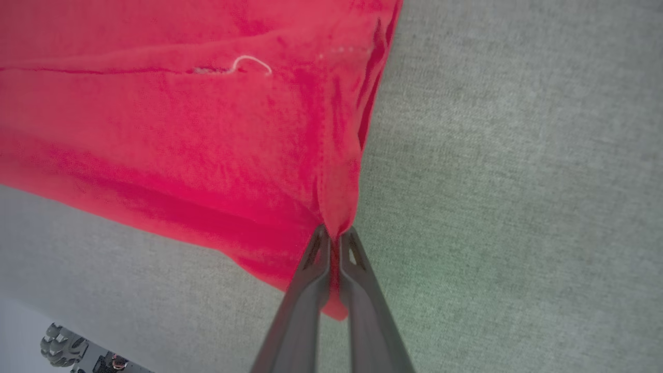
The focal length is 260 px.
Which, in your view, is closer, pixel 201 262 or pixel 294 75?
pixel 294 75

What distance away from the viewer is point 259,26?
11.0 centimetres

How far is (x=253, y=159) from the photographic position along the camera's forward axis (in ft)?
0.39

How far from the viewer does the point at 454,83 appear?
0.344ft

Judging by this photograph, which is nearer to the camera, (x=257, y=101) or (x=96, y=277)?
(x=257, y=101)

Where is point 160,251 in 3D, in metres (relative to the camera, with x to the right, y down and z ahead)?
(-0.095, 0.037, 0.140)

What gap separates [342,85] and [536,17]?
0.08 m

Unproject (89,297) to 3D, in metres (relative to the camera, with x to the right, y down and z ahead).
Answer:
(-0.154, 0.072, 0.156)

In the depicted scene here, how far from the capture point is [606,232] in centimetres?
10.0

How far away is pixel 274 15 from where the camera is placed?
109mm

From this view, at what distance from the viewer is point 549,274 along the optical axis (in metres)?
0.10

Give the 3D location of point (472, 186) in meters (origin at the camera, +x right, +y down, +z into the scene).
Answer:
(0.059, 0.001, 0.107)

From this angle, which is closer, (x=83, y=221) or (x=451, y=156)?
(x=451, y=156)

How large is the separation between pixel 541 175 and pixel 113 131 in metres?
0.20

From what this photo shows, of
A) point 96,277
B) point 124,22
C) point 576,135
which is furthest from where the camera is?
point 96,277

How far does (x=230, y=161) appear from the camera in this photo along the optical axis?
0.398 feet

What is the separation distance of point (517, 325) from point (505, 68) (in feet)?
0.36

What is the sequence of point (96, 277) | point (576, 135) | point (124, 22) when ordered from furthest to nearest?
point (96, 277) > point (124, 22) > point (576, 135)

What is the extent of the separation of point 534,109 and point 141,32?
0.18 metres

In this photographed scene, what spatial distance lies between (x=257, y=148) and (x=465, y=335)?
12.7 cm

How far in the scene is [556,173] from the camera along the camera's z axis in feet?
0.33

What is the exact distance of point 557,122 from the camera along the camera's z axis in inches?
3.93

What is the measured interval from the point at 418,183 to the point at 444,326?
66 mm
